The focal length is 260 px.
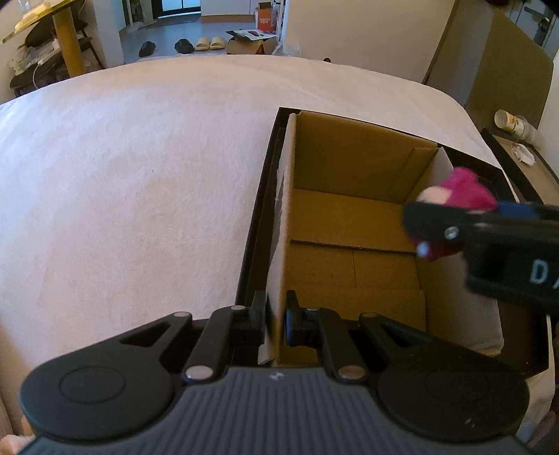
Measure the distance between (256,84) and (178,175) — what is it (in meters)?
0.237

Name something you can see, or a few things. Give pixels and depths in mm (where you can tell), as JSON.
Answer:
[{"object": "white bed", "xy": [122, 174], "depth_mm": 271}, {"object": "side table", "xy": [534, 168]}, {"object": "carton", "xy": [349, 217], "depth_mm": 249}, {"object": "shallow black tray", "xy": [252, 241], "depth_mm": 223}, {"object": "pale cup", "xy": [512, 122]}]

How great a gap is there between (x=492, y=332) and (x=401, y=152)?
17.0 centimetres

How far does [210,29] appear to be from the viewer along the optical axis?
5.299 feet

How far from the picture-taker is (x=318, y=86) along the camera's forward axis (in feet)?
1.321

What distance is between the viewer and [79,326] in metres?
0.177

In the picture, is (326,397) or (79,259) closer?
(326,397)

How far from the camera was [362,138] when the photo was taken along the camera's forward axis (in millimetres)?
208

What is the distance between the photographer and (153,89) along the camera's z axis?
1.232 ft

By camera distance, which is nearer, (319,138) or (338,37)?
(319,138)

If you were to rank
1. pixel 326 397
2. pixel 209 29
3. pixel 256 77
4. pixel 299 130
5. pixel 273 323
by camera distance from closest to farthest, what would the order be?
pixel 326 397, pixel 273 323, pixel 299 130, pixel 256 77, pixel 209 29

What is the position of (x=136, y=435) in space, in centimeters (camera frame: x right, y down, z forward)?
(-2.8, 3.9, 3.4)

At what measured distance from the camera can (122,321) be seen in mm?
187

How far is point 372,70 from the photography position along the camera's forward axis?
1211 mm

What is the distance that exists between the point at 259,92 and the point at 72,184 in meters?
0.314

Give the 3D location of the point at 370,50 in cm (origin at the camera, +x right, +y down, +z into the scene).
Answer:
(51.4, -102.0, 110.1)

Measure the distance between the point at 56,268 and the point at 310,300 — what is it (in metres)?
0.261

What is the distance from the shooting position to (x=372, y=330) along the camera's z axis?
0.081m
